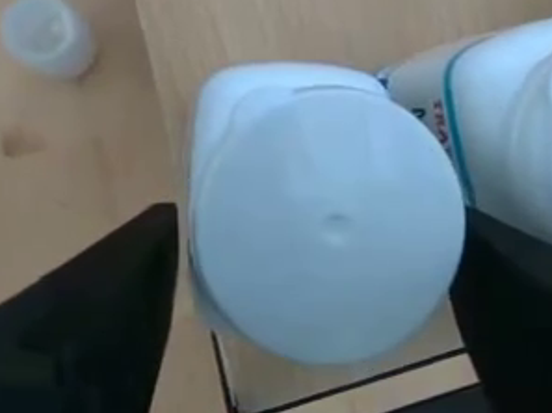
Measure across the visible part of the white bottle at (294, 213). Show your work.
Actual size ~ 3.9 cm
Opposite edges: (188, 213), (463, 213)
Apparent size = 463 - 188 = 275 px
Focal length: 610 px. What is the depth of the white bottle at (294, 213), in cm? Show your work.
Distance = focal length * actual size / apparent size = 610 * 3.9 / 275 = 8.7 cm
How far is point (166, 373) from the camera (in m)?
0.309
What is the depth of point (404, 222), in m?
0.086
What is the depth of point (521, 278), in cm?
7.9
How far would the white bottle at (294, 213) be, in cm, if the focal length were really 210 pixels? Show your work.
Distance = focal length * actual size / apparent size = 210 * 3.9 / 275 = 3.0 cm
